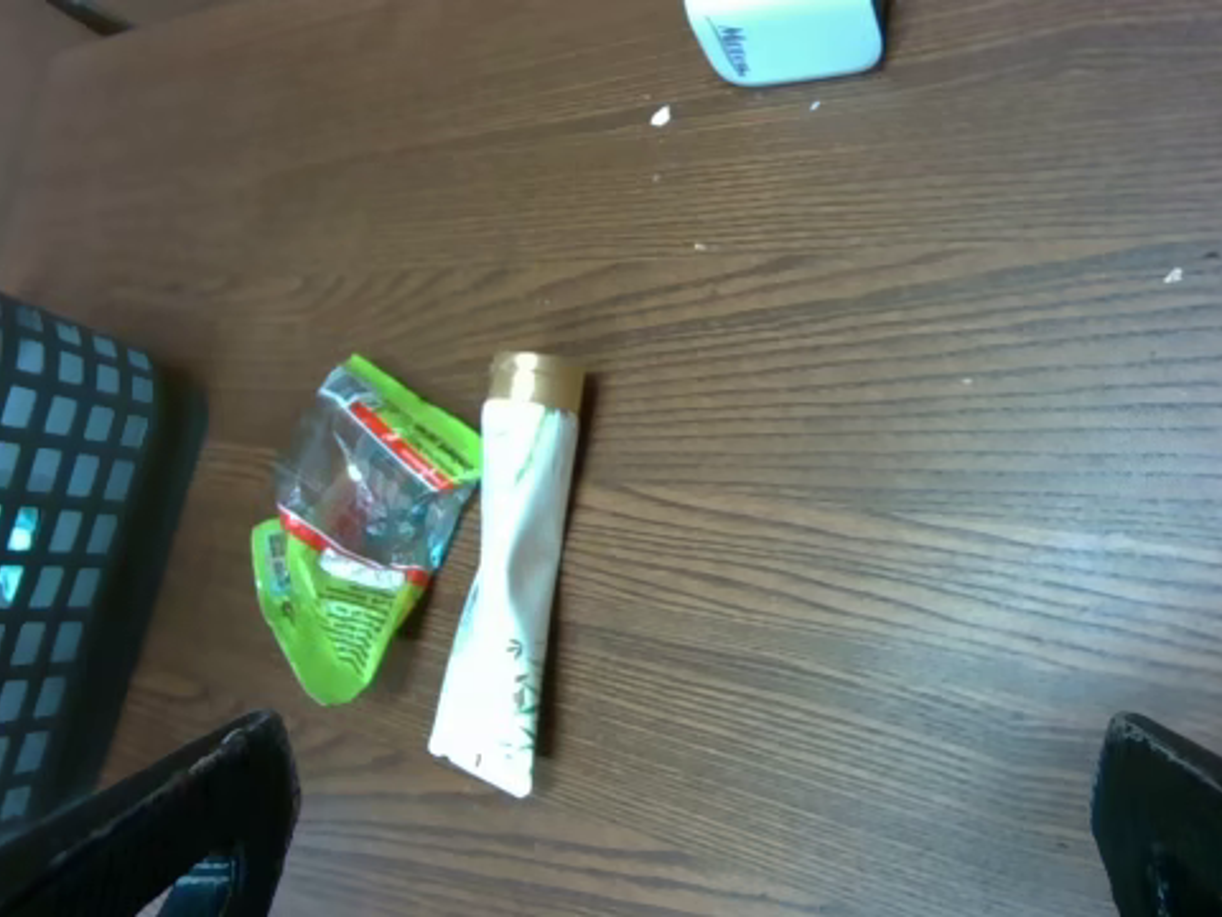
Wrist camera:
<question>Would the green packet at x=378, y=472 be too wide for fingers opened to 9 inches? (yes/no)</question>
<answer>No</answer>
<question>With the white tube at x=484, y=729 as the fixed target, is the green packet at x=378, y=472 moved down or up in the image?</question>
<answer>down</answer>
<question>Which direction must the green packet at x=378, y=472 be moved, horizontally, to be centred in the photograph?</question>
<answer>right</answer>
